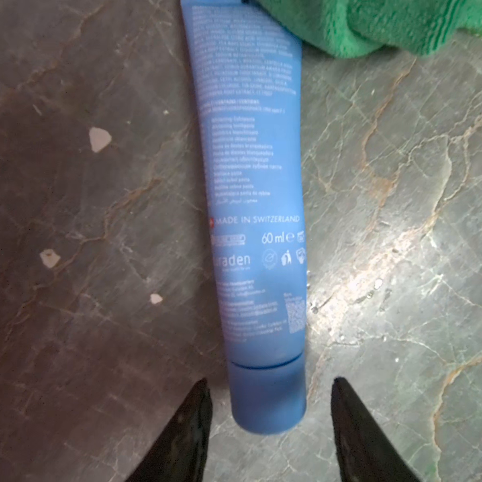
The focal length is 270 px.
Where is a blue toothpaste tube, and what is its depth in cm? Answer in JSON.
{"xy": [255, 209], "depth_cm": 9.2}
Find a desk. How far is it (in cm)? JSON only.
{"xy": [473, 209], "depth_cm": 12.3}
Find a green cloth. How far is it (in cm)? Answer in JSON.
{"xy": [389, 20], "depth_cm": 8.6}
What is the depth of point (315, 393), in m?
0.12
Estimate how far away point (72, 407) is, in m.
0.11
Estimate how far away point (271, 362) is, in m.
0.09
